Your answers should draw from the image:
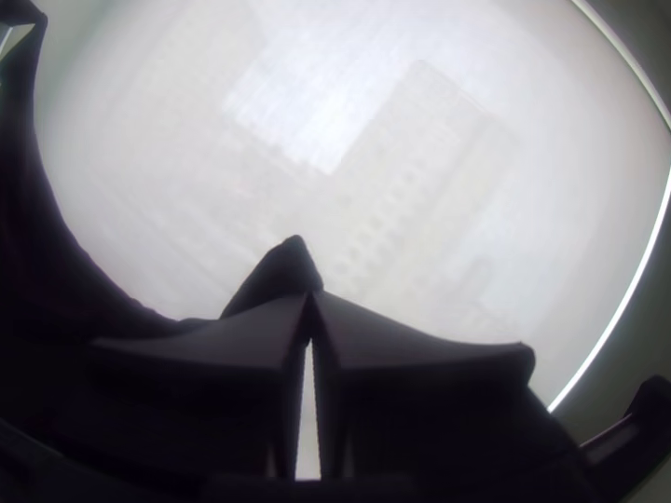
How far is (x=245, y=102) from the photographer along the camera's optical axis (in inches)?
18.68

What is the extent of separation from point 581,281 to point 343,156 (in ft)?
1.82

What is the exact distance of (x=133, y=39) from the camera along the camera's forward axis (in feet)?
1.46

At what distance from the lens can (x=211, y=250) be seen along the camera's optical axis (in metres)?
0.53

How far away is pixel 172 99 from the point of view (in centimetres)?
47.4

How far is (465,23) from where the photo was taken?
1.432ft

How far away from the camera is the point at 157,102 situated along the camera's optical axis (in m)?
0.47

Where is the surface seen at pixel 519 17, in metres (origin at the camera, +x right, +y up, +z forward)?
(0.381, 0.443, 0.426)

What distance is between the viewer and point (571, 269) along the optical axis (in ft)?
1.70

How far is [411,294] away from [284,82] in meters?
0.41

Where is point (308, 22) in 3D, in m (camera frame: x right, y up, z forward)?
(-0.041, 0.388, 0.444)

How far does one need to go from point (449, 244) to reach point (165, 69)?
23.73 inches

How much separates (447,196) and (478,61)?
0.25 m

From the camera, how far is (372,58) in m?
0.46

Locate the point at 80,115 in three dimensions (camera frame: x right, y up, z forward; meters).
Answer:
(-0.548, 0.279, 0.479)

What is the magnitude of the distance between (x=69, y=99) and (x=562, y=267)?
1111 millimetres

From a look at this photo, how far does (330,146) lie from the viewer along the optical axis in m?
0.49

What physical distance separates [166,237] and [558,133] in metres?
0.77
